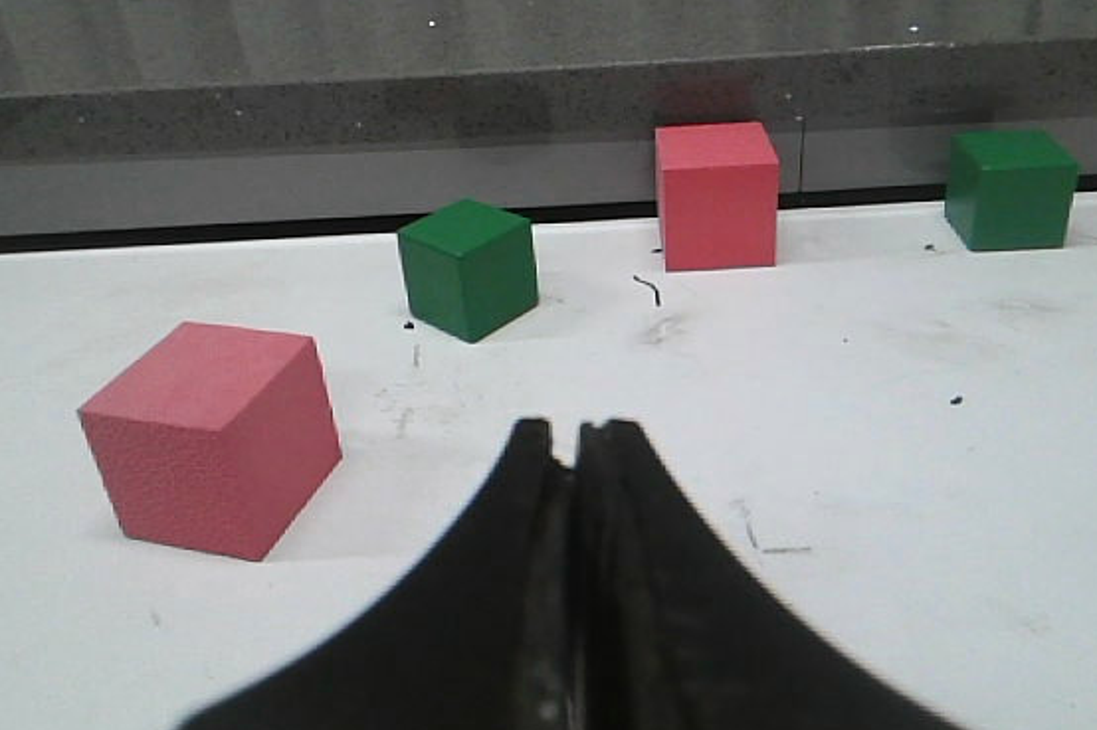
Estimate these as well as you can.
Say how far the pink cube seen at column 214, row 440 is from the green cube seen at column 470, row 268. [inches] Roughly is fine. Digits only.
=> 6
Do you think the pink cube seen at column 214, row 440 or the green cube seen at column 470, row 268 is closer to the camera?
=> pink cube
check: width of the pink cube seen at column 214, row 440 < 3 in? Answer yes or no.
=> no
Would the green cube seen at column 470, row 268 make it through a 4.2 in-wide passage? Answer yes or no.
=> yes
